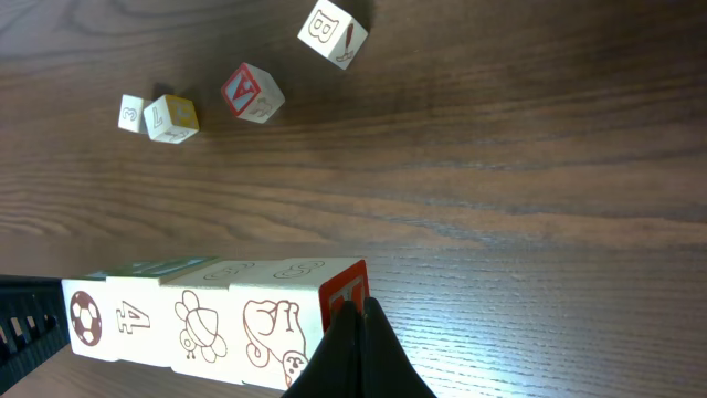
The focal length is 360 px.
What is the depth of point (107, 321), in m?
0.132
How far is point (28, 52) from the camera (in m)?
0.448
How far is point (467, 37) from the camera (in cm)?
22.3
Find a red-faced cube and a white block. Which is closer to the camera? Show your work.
Red-faced cube: at (254, 97), depth ~ 25.9 cm
White block: at (170, 114), depth ~ 29.9 cm
Compare the depths: 25.9 < 29.9
Closer: red-faced cube
